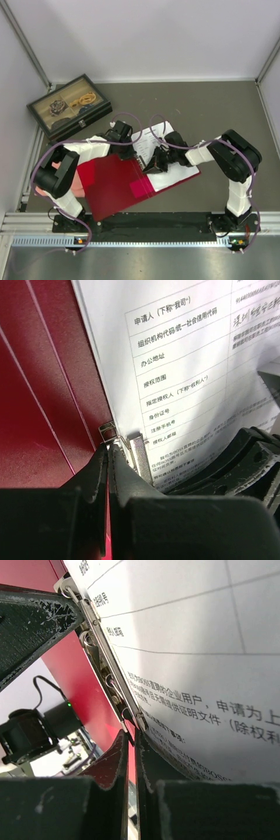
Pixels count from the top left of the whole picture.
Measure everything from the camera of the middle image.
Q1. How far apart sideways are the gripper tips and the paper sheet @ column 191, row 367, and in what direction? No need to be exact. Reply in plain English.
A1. Measured left/right from the fingertips, the paper sheet @ column 191, row 367 sits 5 cm right.

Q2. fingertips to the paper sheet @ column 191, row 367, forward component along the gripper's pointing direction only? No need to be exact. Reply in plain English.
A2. For the fingertips to be even with the paper sheet @ column 191, row 367, the arm must advance 4 cm.

